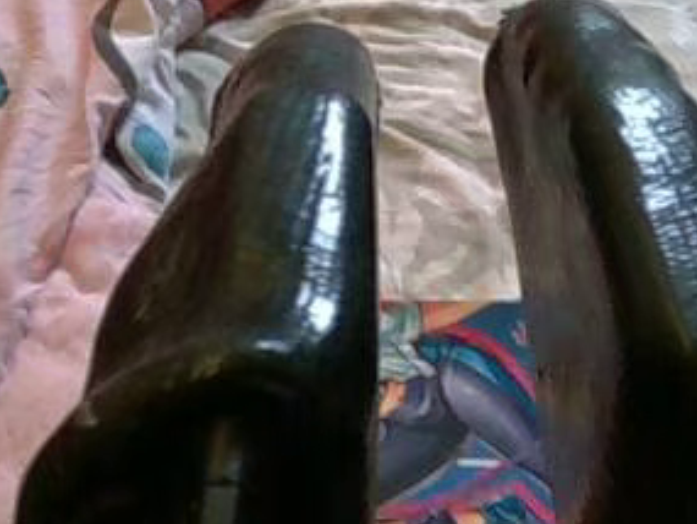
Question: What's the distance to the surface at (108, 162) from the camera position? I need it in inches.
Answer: 18.9 inches.

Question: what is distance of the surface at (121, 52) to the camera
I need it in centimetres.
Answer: 49.9 centimetres.

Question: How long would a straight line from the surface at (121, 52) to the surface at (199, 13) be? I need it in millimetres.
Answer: 103 millimetres.

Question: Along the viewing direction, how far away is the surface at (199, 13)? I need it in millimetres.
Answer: 588 millimetres.

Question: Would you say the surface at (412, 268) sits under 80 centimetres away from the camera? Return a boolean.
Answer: True

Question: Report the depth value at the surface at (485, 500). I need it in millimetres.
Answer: 363 millimetres.

